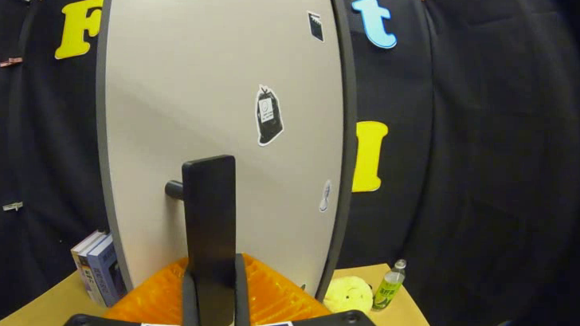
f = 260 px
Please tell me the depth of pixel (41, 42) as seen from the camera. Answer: 59.5 cm
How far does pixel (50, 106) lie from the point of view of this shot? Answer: 65.9 cm
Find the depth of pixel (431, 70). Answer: 101.3 cm
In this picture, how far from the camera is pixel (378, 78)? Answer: 97.2 cm
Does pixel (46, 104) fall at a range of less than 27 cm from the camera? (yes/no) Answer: no
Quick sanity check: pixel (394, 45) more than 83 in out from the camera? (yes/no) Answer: no
